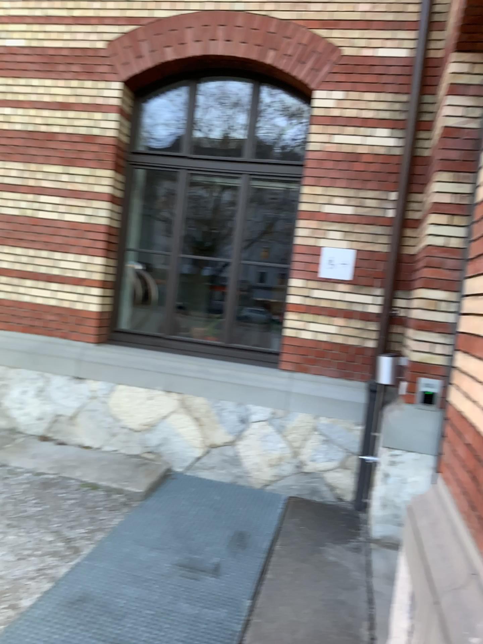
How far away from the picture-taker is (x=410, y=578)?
169 cm

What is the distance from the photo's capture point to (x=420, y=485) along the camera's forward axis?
139 inches

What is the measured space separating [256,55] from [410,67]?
1.26 meters

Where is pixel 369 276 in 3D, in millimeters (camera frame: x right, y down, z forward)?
(1034, -306, 4301)

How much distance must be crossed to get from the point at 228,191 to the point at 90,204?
4.13 feet

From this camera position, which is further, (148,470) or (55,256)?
(55,256)

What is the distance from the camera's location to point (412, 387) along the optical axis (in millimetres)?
3676

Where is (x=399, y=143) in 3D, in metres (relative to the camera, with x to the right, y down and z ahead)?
(1.27, -1.37, 4.28)

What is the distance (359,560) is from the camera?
3.34 m

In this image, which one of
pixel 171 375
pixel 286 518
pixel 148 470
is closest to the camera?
pixel 286 518

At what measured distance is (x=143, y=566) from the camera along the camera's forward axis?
307 cm

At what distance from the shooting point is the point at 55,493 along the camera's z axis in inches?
152

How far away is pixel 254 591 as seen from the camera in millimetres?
2939

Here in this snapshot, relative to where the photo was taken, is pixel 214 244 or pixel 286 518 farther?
pixel 214 244

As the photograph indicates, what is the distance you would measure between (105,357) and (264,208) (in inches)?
76.6

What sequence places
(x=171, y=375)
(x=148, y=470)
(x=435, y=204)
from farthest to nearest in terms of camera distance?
(x=171, y=375), (x=148, y=470), (x=435, y=204)

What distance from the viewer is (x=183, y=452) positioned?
15.2ft

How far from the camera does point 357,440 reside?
434 centimetres

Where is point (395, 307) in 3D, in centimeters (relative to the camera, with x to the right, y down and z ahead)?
(113, -6, 394)

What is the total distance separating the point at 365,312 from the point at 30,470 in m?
2.91

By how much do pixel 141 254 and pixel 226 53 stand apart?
1897mm

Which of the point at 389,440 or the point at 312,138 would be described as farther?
the point at 312,138

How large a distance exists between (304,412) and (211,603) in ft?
6.19
